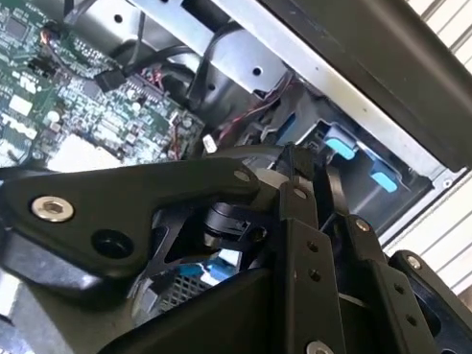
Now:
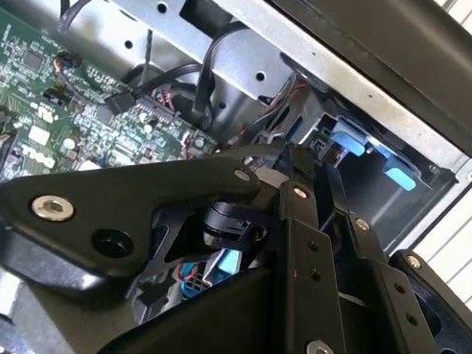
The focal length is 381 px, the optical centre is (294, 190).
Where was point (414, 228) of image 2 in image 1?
[394, 224]
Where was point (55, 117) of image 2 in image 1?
[38, 88]
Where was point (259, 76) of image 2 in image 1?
[256, 71]
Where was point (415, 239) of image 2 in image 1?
[394, 233]
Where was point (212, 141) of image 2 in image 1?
[200, 122]
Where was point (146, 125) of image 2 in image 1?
[134, 102]
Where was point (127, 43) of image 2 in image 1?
[116, 17]
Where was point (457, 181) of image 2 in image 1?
[433, 187]
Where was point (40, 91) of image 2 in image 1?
[24, 61]
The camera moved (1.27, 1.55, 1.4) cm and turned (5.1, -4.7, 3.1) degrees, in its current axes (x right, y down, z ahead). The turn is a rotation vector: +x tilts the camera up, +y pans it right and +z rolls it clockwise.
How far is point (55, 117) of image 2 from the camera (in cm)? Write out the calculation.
Same point in image 1: (38, 88)
Lens distortion: small
Without the rotation = (38, 88) rotated by (-5.1, 4.7, -3.1) degrees = (81, 140)
Disparity in x = 81 - 55 = 26 px
Pixels from centre = 81 - 294 = -213 px
Depth = (focal length * move right - pixels from centre * move ahead) / disparity = (381 * 1.27 - (-213) * 1.4) / 26 = (483.87 - (-298.2)) / 26 = 782.07 / 26 = 30.1 cm
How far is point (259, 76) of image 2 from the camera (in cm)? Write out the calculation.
Same point in image 1: (256, 71)
Lens distortion: small
Without the rotation = (256, 71) rotated by (-5.1, 4.7, -3.1) degrees = (283, 109)
Disparity in y = 109 - 76 = 33 px
Pixels from centre = 109 - 190 = -81 px
Depth = (focal length * move down - pixels from centre * move ahead) / disparity = (381 * 1.55 - (-81) * 1.4) / 33 = (590.55 - (-113.4)) / 33 = 703.95 / 33 = 21.3 cm
